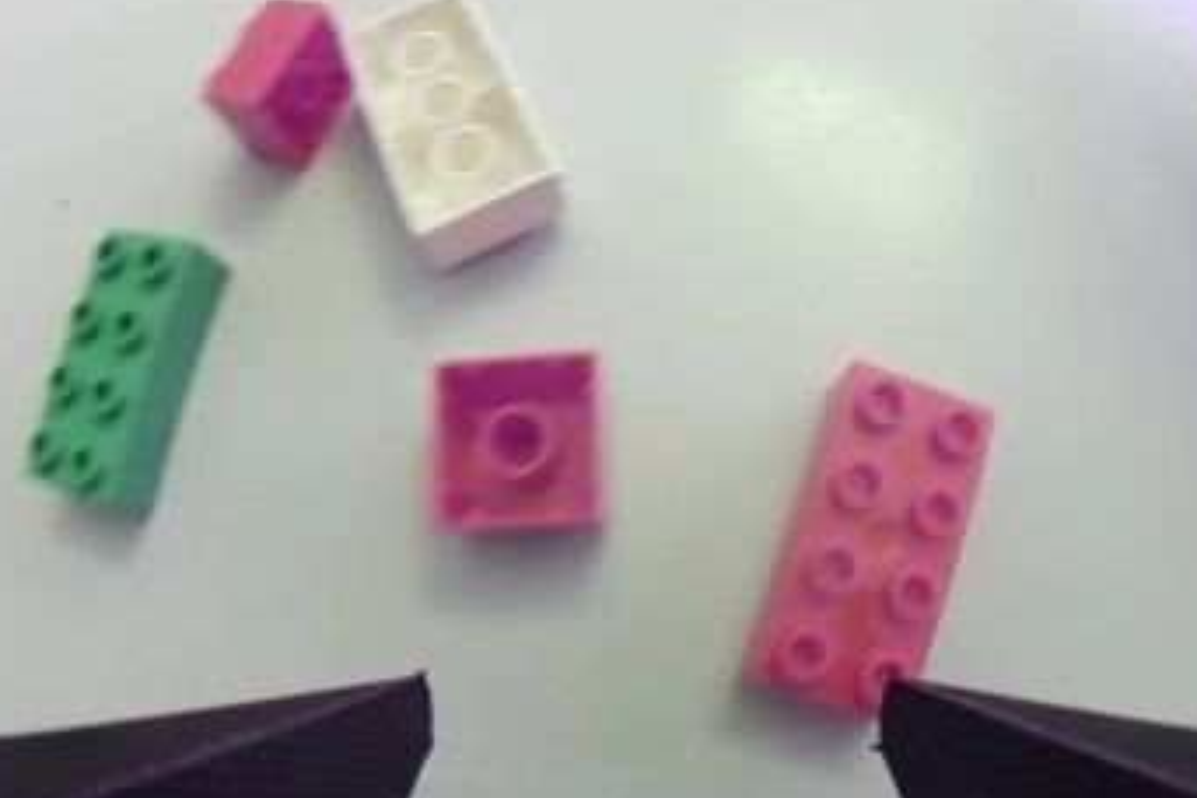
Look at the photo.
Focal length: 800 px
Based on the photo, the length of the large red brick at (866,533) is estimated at 64 millimeters.
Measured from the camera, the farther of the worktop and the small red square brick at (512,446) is the worktop.
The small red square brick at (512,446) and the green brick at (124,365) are 95 millimeters apart.
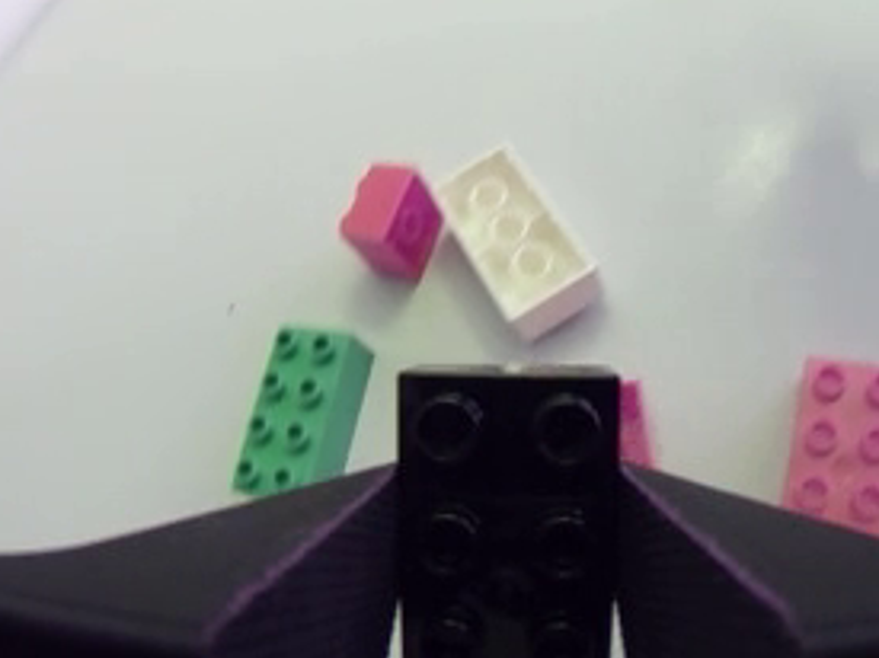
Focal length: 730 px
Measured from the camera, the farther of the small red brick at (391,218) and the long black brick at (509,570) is the small red brick.
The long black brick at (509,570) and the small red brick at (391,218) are 165 millimeters apart.
